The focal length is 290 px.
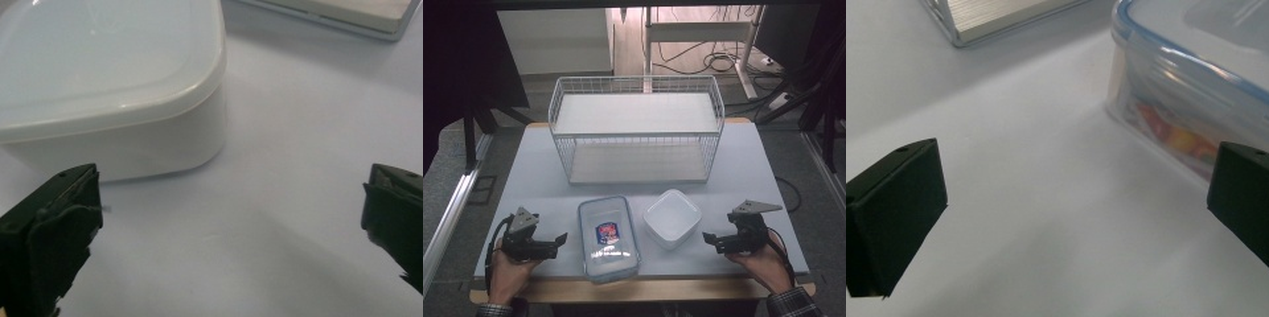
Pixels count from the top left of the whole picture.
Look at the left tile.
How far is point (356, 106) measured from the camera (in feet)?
0.567

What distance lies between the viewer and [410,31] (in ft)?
0.643

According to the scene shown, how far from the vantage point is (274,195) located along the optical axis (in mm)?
153

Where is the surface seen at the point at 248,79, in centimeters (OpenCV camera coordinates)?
(2.5, -5.4, 19.8)

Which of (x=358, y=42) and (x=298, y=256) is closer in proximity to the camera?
(x=298, y=256)

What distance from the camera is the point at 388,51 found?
0.191 metres

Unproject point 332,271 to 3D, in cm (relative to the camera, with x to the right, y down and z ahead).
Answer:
(5.5, 5.2, 13.1)

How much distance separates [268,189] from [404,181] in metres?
0.081

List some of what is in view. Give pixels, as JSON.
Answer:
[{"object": "white tub", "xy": [98, 85]}]

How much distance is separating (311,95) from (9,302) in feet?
0.580

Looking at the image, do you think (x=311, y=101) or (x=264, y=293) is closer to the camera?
(x=264, y=293)

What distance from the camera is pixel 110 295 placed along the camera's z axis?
140 mm

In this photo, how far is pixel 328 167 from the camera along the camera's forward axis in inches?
6.16

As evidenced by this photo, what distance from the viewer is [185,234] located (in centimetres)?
15.0

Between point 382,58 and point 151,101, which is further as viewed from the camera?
point 382,58

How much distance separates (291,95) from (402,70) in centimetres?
7.0

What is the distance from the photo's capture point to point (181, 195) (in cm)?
16.1

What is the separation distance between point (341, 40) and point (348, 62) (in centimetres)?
2.2
